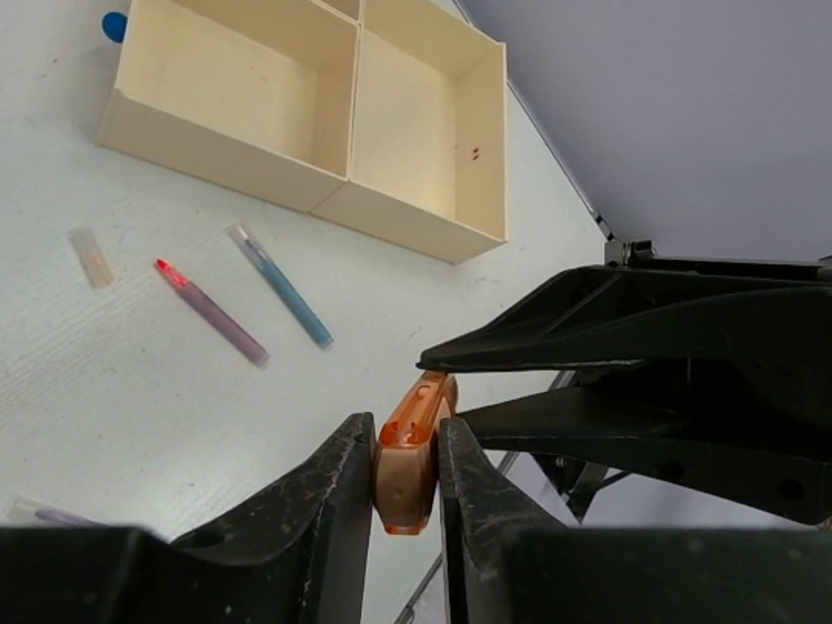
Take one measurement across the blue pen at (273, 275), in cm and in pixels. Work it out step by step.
True span ~ 12.0 cm
Endpoints: (234, 226), (329, 345)
Span in the image = sqrt((329 - 234)**2 + (345 - 226)**2) = 152 px
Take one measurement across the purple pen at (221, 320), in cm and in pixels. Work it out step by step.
True span ~ 10.8 cm
Endpoints: (155, 260), (266, 362)
Span in the image = sqrt((266 - 155)**2 + (362 - 260)**2) = 151 px
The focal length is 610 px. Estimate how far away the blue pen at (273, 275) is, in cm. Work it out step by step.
Depth = focal length * true span / span in the image = 610 * 12.0 / 152 = 48.2 cm
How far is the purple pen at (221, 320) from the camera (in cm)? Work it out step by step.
Depth = focal length * true span / span in the image = 610 * 10.8 / 151 = 43.6 cm
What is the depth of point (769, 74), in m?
0.634
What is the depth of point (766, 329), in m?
0.168
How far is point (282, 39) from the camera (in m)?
0.514
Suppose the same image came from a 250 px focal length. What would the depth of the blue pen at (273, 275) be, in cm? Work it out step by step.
Depth = focal length * true span / span in the image = 250 * 12.0 / 152 = 19.7 cm
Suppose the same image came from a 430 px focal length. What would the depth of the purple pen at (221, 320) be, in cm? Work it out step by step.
Depth = focal length * true span / span in the image = 430 * 10.8 / 151 = 30.8 cm
